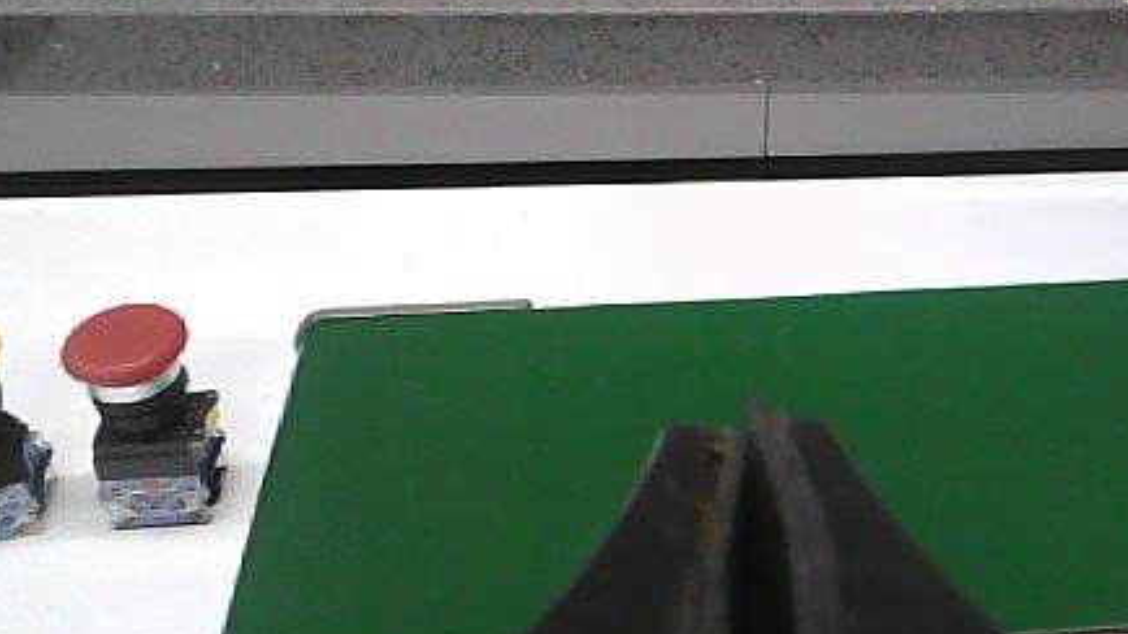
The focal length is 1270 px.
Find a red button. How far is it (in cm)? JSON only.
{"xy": [126, 344], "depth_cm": 42.2}
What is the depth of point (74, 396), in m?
0.511
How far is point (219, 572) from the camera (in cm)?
43.9
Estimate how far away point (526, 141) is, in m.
0.635
